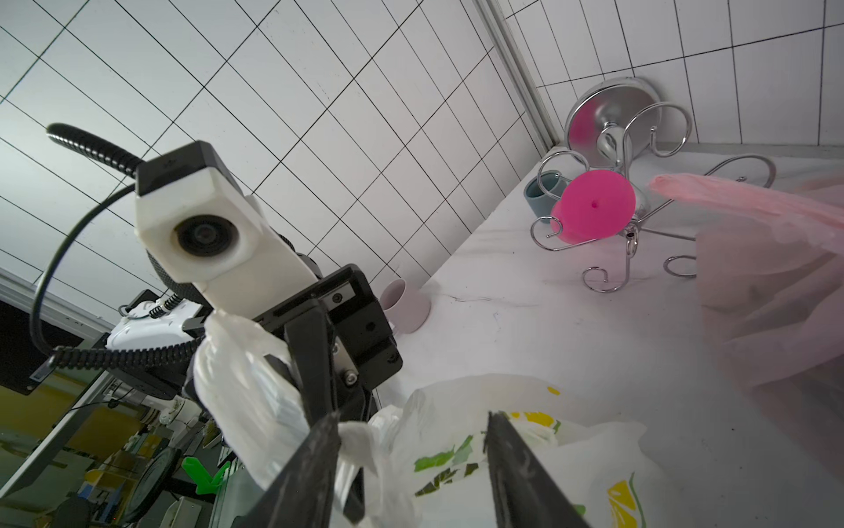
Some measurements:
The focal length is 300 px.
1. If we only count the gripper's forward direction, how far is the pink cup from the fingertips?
Something like 28.4cm.
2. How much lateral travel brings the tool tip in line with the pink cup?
About 21.8cm right, I think.
